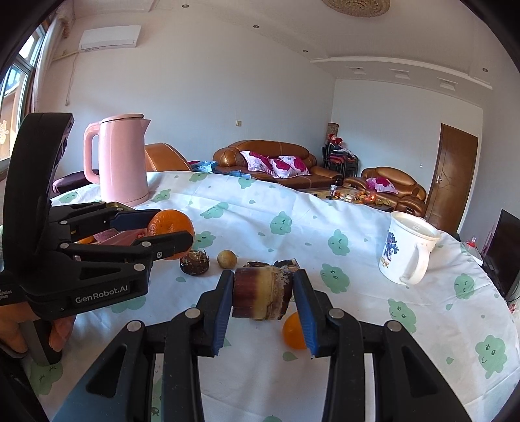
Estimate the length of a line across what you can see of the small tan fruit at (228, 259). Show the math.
Physical size ≈ 2.7 cm
Edge pixels: (217, 259), (237, 259)
Size in pixels = 237 - 217 = 20 px
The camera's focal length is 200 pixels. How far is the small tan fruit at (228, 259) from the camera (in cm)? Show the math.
Depth = focal length * physical size / size in pixels = 200 * 2.7 / 20 = 27.0 cm
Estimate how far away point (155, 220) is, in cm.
16.3
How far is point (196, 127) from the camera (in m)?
2.398
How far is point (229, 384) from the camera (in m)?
0.122
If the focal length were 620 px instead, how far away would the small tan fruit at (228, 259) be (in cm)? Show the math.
Depth = focal length * physical size / size in pixels = 620 * 2.7 / 20 = 83.7 cm
